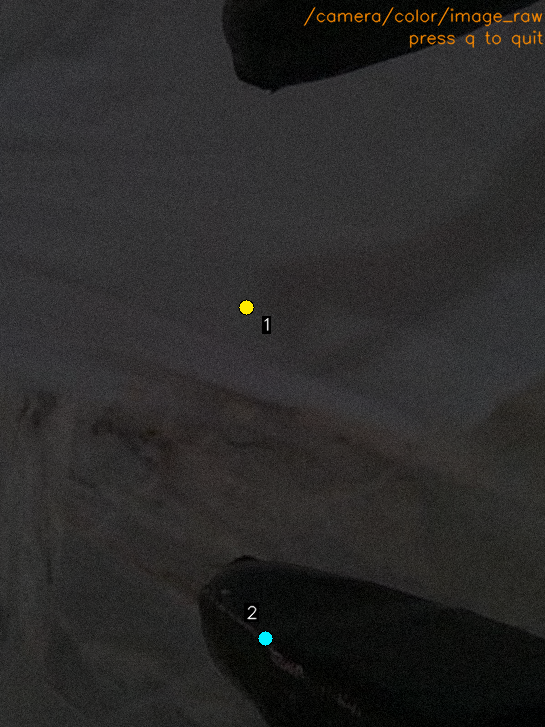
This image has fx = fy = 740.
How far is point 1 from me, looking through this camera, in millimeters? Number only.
528

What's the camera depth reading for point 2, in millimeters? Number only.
78

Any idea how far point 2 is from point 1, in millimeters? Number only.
456

